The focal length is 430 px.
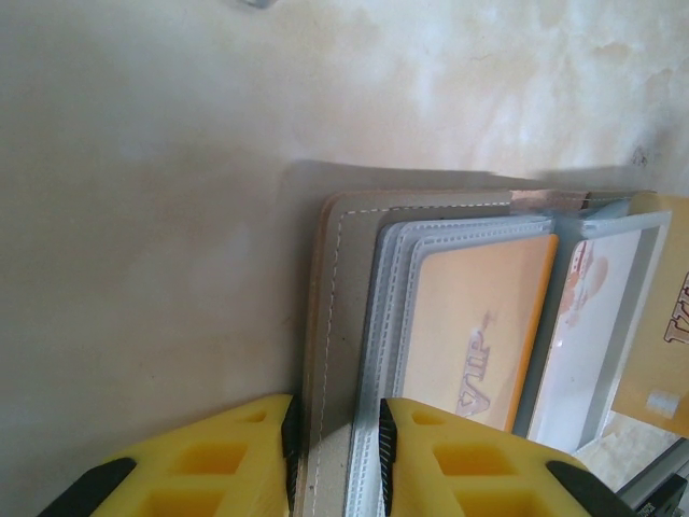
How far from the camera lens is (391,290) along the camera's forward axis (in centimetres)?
8.7

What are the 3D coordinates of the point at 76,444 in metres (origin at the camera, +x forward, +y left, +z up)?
(0.070, 0.044, -0.030)

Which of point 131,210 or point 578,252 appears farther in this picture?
point 578,252

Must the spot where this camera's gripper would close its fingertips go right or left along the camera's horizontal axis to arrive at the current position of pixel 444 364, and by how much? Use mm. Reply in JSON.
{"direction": "right", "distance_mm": 25}

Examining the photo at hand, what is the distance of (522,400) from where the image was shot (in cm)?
13.3

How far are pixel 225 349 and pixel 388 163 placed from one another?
5.0cm

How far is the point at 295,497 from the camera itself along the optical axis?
96 millimetres

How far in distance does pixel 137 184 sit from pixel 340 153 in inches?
1.48

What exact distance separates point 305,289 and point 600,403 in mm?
137

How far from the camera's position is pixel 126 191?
63 mm

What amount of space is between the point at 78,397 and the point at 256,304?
1.30 inches

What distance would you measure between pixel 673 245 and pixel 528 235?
7.8cm

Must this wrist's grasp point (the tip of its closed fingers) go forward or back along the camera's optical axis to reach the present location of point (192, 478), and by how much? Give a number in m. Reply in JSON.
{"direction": "back", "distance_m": 0.035}

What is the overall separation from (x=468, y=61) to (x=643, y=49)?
8.5 centimetres

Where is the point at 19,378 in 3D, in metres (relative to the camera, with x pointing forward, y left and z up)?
(0.062, 0.047, -0.017)

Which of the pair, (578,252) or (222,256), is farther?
(578,252)

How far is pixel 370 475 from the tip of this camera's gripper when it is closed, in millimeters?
20

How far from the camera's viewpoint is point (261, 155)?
74 mm

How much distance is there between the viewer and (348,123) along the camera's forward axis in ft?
0.27

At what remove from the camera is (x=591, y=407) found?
0.16 metres

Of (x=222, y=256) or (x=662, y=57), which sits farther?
(x=662, y=57)

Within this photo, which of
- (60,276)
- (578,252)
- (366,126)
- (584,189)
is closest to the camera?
(60,276)

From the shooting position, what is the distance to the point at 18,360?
6.2cm

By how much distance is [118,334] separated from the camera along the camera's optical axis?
0.07 meters

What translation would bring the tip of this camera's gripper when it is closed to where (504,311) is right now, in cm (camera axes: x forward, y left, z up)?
(1.8, -4.3, 2.1)

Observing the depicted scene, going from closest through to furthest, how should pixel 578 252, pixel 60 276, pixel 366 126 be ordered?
pixel 60 276, pixel 366 126, pixel 578 252

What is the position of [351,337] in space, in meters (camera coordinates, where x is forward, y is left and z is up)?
(0.086, -0.003, -0.015)
